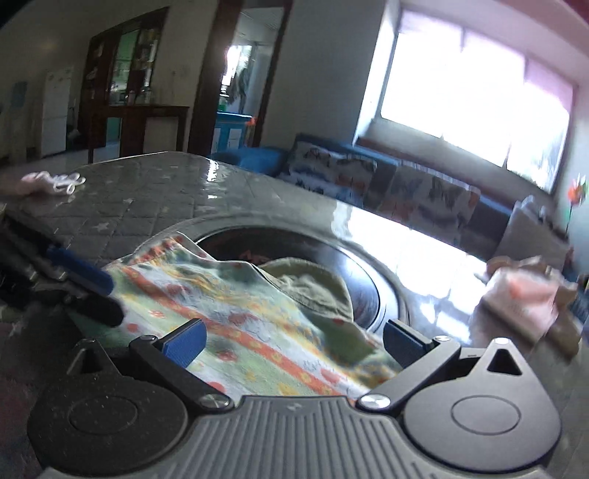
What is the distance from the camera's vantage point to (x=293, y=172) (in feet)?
5.867

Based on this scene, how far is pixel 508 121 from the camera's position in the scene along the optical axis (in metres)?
1.805

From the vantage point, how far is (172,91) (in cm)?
232.0

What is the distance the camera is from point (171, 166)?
1.952ft

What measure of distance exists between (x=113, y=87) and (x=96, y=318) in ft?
16.040

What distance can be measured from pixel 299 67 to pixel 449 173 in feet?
4.913

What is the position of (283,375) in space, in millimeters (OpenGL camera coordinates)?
(-6, -72, -153)

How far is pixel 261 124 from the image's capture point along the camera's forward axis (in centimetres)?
211.8

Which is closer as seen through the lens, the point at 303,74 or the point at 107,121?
the point at 303,74

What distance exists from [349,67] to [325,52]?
0.231 meters

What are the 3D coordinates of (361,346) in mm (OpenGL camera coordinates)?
(56, -75, -213)

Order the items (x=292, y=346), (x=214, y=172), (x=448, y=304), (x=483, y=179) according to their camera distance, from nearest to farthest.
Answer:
(x=292, y=346)
(x=448, y=304)
(x=214, y=172)
(x=483, y=179)

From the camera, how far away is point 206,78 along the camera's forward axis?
85.92 inches

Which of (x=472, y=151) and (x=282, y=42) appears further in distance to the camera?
(x=472, y=151)

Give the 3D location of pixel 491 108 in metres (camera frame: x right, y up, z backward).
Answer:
(1.908, 1.421, -1.843)

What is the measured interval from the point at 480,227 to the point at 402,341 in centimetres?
188.7

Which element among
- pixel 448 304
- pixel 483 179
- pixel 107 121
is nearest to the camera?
pixel 448 304

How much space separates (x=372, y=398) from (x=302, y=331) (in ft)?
0.496

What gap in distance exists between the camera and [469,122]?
2.003 m

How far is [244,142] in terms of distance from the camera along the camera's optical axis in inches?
139.49

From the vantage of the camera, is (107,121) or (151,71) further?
(107,121)

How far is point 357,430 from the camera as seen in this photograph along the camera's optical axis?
0.046 m

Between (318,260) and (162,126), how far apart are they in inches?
116.50
